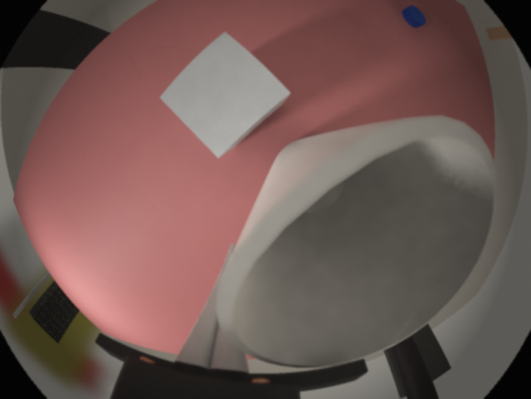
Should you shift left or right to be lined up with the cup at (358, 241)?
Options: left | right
right
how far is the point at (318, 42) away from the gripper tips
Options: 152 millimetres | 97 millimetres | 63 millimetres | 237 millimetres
152 millimetres
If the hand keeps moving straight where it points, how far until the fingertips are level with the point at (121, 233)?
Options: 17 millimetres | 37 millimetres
37 millimetres
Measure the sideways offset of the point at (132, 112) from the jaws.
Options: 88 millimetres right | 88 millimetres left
88 millimetres left
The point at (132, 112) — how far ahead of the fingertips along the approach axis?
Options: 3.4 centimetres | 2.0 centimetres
3.4 centimetres
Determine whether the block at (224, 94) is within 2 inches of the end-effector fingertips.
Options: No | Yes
No
